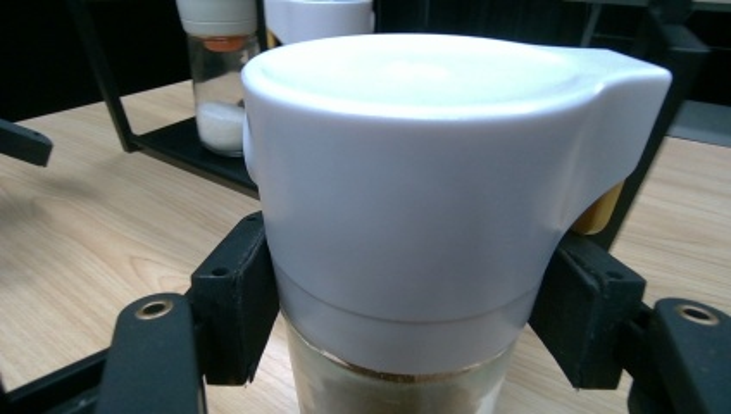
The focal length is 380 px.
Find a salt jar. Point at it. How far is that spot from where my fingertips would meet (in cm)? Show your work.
Where the fingertips would meet: pixel (394, 235), depth: about 11.2 cm
Salt jar: pixel (221, 54), depth: about 28.4 cm
Ahead = object depth - fingertip depth = 28.4 - 11.2 = 17.2 cm
Right of the fingertips: about -11.8 cm
Down from the fingertips: about -12.6 cm
Total distance = sqrt(ahead^2 + right^2 + down^2) = sqrt(17.2^2 + (-11.8)^2 + (-12.6)^2) = 24.4 cm
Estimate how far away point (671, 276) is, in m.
0.230
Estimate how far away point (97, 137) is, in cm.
38.5
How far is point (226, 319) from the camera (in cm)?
6.7
